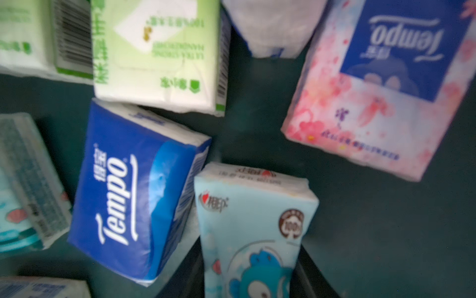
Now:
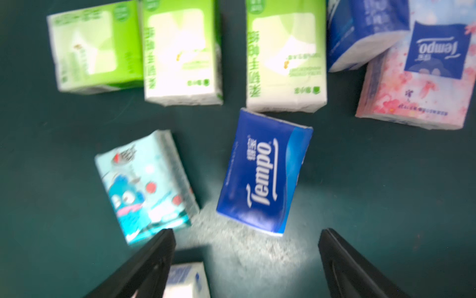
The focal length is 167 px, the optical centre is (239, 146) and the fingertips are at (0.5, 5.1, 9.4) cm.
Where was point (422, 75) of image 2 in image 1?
[368, 85]
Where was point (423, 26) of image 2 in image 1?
out of view
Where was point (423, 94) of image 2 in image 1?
[364, 119]
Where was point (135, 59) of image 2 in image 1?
out of view
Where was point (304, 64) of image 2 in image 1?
[176, 36]
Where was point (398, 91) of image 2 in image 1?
[324, 108]
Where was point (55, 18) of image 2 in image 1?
out of view
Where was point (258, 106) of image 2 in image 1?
[109, 99]
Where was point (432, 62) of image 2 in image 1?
[391, 64]
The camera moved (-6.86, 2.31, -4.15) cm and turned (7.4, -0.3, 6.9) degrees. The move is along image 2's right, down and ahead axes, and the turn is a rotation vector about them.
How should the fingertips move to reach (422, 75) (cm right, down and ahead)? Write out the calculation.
Match in image 1: (368, 85)
Lens distortion: small
Without the rotation = (368, 85) rotated by (-7.4, 0.3, -6.9) degrees = (357, 94)
Parallax in x = 357 - 422 = -65 px
Pixels from centre = 357 - 239 = 118 px
Depth = (focal length * move right - pixels from centre * move ahead) / parallax = (167 * (-6.86) - 118 * (-4.15)) / (-65) = (-1145.62 - (-489.7)) / (-65) = -655.92 / (-65) = 10.1 cm
Right of the camera ≈ 11.1 cm
Down from the camera ≈ -4.1 cm
From the fingertips = (right, down, depth) - fingertips = (11.1, -4.1, 10.1) - (0.5, 5.1, 9.4) = (10.6, -9.2, 0.7) cm
Would closing now pinch that exact spot? no
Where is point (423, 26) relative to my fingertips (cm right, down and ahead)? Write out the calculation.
Match in image 1: out of view, so can't triangulate
Depth by eye ≈ 10.0 cm
Right of the camera ≈ 11.0 cm
Down from the camera ≈ -6.7 cm
From the fingertips = (right, down, depth) - fingertips = (11.0, -6.7, 10.0) - (0.5, 5.1, 9.4) = (10.5, -11.8, 0.6) cm
Would closing now pinch that exact spot? no
